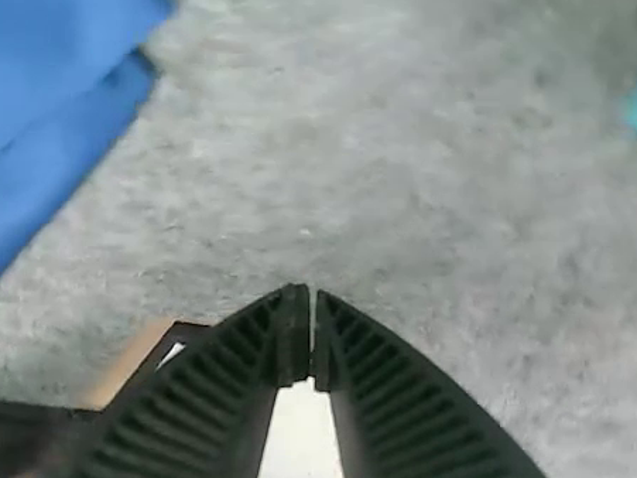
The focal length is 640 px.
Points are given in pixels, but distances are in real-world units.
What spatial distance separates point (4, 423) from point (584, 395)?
0.743ft

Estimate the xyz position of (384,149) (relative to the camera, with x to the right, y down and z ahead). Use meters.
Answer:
(0.020, -0.028, 0.194)

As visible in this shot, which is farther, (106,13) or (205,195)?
(205,195)

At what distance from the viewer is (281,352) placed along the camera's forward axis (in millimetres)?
122

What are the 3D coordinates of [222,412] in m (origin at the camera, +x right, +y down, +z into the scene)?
(-0.015, 0.026, 0.100)

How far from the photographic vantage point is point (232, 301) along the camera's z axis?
22.9 cm

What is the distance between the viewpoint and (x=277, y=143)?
197 millimetres

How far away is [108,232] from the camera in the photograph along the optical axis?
219 millimetres

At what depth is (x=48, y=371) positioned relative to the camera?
255mm

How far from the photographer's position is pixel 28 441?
0.891 ft

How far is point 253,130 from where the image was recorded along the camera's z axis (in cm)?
19.5

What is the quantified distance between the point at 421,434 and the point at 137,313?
0.163 metres

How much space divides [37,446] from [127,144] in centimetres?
14.5

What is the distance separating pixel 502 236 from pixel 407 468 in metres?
0.132

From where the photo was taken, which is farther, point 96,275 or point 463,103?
point 96,275

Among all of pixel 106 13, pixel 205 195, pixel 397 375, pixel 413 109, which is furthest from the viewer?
pixel 205 195

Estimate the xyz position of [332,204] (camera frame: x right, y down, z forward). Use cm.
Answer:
(0.5, -1.1, 20.6)

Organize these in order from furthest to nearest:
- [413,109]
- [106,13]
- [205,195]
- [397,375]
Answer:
[205,195], [413,109], [106,13], [397,375]

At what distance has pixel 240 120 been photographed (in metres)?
0.194

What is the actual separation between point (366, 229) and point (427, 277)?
0.092 feet

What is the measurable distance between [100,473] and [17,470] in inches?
8.58

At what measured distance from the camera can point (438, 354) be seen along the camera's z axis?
234 mm

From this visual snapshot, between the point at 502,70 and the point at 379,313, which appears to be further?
the point at 379,313
